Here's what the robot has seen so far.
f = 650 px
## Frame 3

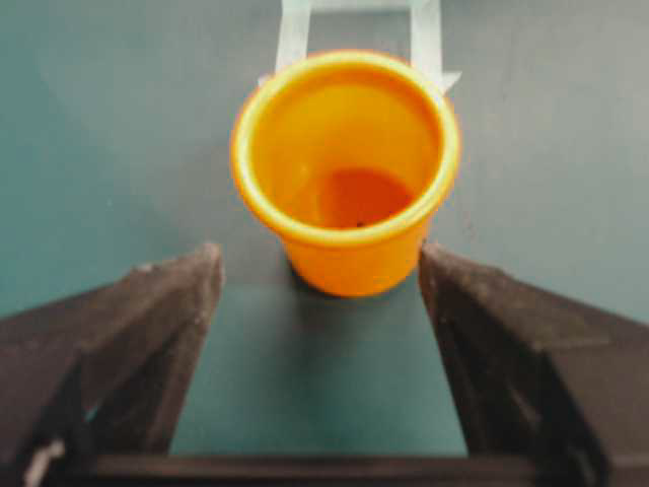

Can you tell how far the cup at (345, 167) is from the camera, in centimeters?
18.4 cm.
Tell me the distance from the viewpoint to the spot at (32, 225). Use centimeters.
21.9 cm.
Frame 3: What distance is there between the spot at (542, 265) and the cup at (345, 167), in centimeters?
6.7 cm.
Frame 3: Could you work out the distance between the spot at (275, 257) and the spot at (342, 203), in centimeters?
2.8 cm.
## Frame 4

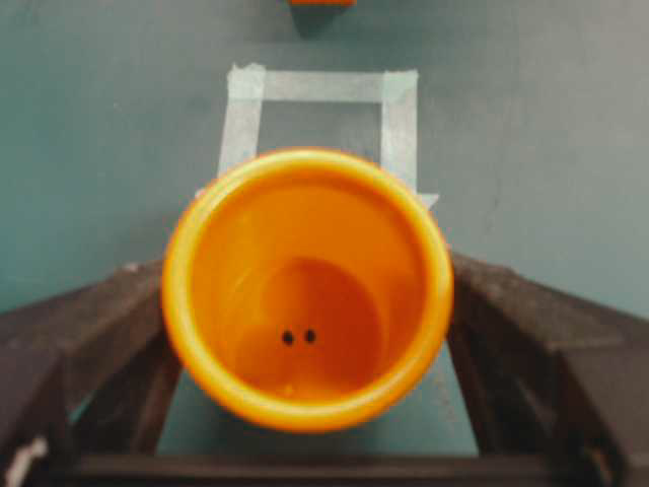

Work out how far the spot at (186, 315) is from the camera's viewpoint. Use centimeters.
11.7 cm.
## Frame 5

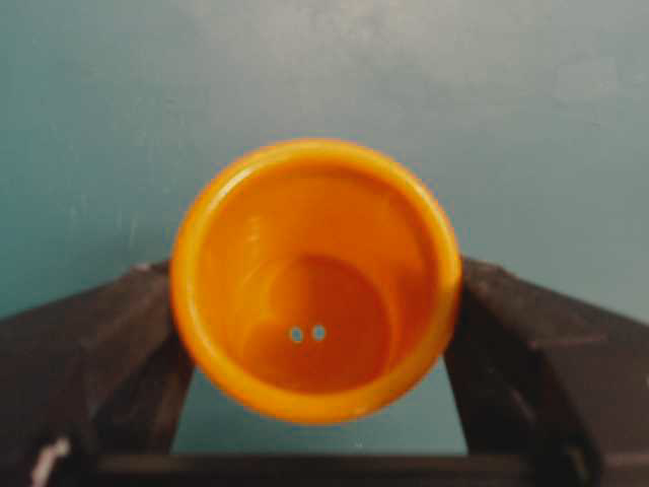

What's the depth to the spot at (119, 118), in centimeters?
26.2 cm.
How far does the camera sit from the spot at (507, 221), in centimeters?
24.3 cm.
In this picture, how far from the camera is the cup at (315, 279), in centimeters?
16.0 cm.
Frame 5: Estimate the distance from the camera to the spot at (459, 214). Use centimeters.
24.3 cm.
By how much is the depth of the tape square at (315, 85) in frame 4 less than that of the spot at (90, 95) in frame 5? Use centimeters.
6.0 cm.
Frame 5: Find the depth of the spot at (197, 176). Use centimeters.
25.1 cm.
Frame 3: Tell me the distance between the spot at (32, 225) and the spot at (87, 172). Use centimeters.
2.6 cm.
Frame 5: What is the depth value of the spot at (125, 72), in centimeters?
27.0 cm.
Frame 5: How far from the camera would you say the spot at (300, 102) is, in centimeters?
26.1 cm.
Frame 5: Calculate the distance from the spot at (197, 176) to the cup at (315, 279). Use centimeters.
10.7 cm.
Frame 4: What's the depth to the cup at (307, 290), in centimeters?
15.6 cm.
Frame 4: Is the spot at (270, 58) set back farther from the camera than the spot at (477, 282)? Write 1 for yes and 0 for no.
1
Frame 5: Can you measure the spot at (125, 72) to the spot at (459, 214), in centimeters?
15.0 cm.
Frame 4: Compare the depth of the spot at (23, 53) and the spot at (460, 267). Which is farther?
The spot at (23, 53).
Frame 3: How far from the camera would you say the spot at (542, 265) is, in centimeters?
19.5 cm.
